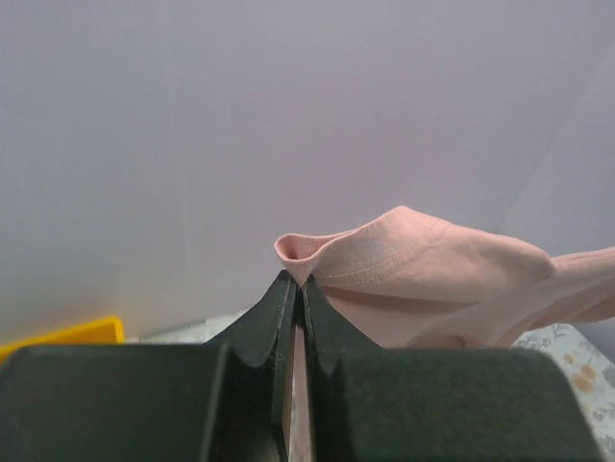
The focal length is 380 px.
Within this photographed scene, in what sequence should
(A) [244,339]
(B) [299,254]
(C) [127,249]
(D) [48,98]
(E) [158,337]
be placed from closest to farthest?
(A) [244,339] < (B) [299,254] < (D) [48,98] < (C) [127,249] < (E) [158,337]

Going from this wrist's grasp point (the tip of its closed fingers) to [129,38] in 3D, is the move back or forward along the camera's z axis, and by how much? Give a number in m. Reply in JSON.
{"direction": "forward", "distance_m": 0.261}

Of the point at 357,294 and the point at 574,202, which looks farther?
the point at 574,202

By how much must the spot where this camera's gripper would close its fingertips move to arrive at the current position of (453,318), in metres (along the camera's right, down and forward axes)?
(0.074, 0.022, 0.029)

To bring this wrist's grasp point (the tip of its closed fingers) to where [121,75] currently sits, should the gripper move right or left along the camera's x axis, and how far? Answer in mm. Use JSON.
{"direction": "left", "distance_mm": 204}

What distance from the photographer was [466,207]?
89.5 centimetres

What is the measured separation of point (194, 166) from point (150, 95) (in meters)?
0.116

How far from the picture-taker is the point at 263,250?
71.2cm

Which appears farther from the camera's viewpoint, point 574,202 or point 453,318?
point 574,202

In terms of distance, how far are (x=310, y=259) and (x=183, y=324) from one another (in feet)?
2.275

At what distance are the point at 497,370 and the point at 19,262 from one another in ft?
2.110

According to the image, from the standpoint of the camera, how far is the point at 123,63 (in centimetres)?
42.4

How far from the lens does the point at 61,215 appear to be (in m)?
0.505

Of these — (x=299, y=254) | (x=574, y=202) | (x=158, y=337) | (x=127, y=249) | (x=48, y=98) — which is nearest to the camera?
(x=299, y=254)

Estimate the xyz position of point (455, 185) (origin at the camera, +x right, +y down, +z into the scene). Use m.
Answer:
(0.340, -0.107, 0.819)

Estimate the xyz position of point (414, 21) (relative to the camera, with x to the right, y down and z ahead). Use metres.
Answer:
(0.165, -0.305, 0.536)

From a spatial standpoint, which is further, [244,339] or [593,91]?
[593,91]

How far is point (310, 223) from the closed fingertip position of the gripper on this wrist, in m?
0.566

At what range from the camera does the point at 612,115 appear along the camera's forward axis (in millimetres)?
741

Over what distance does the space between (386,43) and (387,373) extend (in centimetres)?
59.6

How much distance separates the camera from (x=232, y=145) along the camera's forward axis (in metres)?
0.545

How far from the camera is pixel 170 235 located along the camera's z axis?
1.977 feet

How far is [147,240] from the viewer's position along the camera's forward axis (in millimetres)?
590

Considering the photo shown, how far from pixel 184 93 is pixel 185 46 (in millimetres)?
56

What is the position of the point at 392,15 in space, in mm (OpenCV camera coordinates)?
(129, -303, 518)

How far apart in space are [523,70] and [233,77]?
0.538 m

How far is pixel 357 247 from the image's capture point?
0.149m
